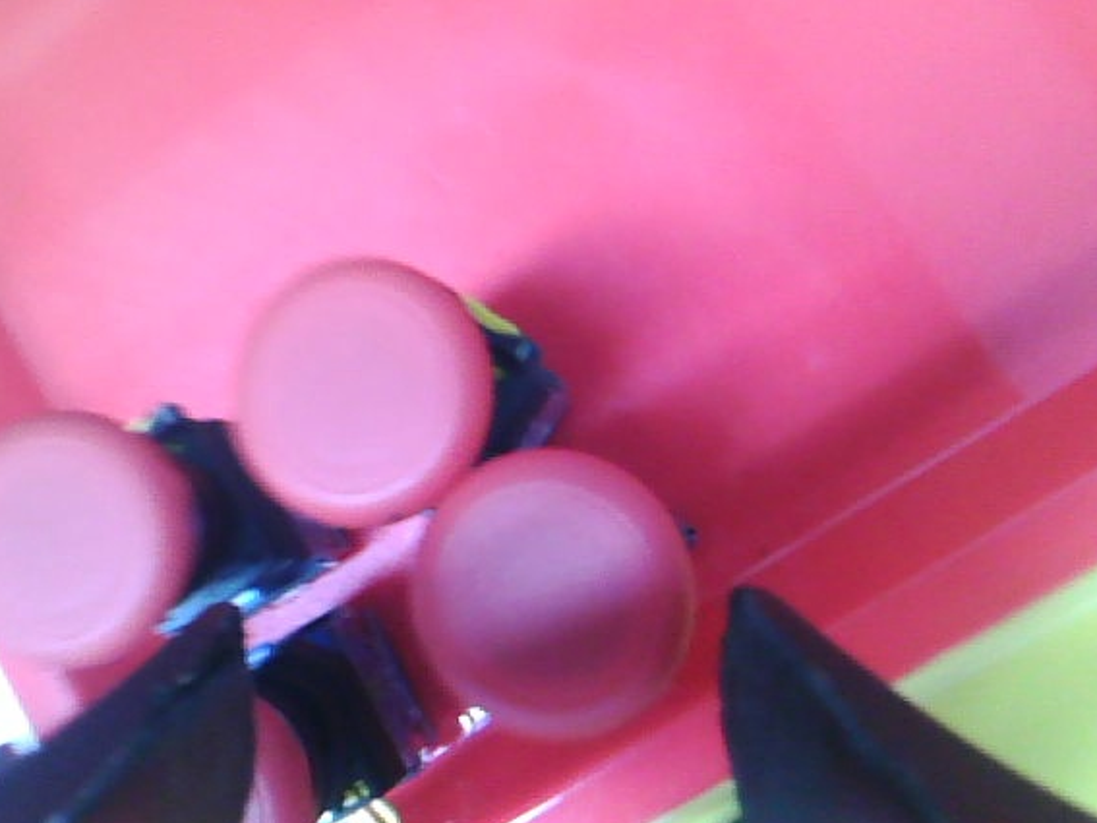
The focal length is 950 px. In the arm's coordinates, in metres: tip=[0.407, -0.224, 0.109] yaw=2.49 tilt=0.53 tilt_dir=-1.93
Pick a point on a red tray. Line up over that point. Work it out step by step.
Red tray: at (784, 210)
Going straight down, the gripper lands at: (515, 662)
Error right in the image: about 0.047 m
Error up in the image: about 0.082 m
Image right, in the arm's axes = (cos(yaw), sin(yaw)) = (cos(2.49), sin(2.49)) = (-0.795, 0.606)
Image up, in the arm's axes = (-sin(yaw), cos(yaw)) = (-0.606, -0.795)
Move = error right * image right + error up * image up = 0.047 * (-0.795, 0.606) + 0.082 * (-0.606, -0.795) = (-0.087, -0.037) m
Target = tip + move = (0.407, -0.224) + (-0.087, -0.037) = (0.320, -0.261) m
Distance to move = sqrt((-0.087)^2 + (-0.037)^2) = 0.095 m
Lined up to begin with (within 0.02 m)? 0.095 >= 0.02, so no
